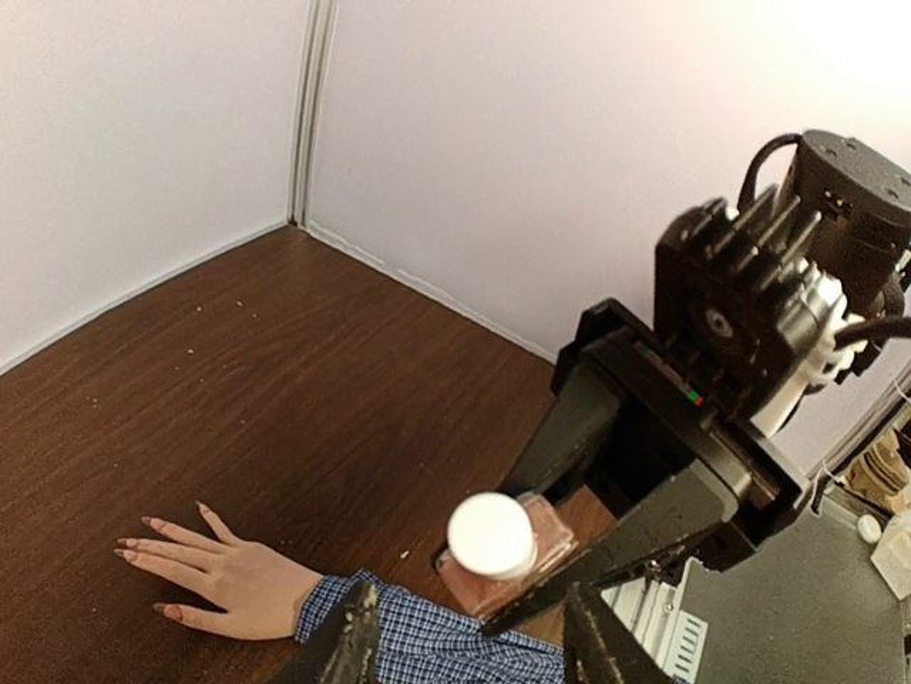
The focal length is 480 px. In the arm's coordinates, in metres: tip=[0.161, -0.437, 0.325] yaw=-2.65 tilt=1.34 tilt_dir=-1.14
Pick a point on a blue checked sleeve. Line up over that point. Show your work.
Blue checked sleeve: at (434, 644)
Going straight down, the gripper lands at: (473, 605)
Offset right in the picture: about 0.038 m (as if seen from straight overhead; perspective puts the point's pixel left of the landing spot)
Offset up in the picture: about 0.076 m (as if seen from straight overhead; perspective puts the point's pixel below the landing spot)
Picture right, in the arm's axes = (cos(yaw), sin(yaw)) = (cos(-2.65), sin(-2.65)) = (-0.882, -0.472)
Picture up, in the arm's axes = (-sin(yaw), cos(yaw)) = (0.472, -0.882)
Move = offset right * picture right + offset up * picture up = 0.038 * (-0.882, -0.472) + 0.076 * (0.472, -0.882) = (0.002, -0.085) m
Target = tip + move = (0.161, -0.437) + (0.002, -0.085) = (0.163, -0.522) m
Distance to move = sqrt(0.002^2 + (-0.085)^2) = 0.085 m
Lined up to begin with (within 0.02 m)? 0.085 >= 0.02, so no
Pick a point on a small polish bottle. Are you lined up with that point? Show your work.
Small polish bottle: at (504, 540)
Going straight down, the gripper lands at: (473, 605)
Offset right in the picture: about 0.002 m
Offset up in the picture: about 0.008 m
Picture right, in the arm's axes = (cos(yaw), sin(yaw)) = (cos(-2.65), sin(-2.65)) = (-0.882, -0.472)
Picture up, in the arm's axes = (-sin(yaw), cos(yaw)) = (0.472, -0.882)
Move = offset right * picture right + offset up * picture up = 0.002 * (-0.882, -0.472) + 0.008 * (0.472, -0.882) = (0.002, -0.008) m
Target = tip + move = (0.161, -0.437) + (0.002, -0.008) = (0.163, -0.445) m
Distance to move = sqrt(0.002^2 + (-0.008)^2) = 0.008 m
Lined up (within 0.02 m)? 0.008 < 0.02, so yes
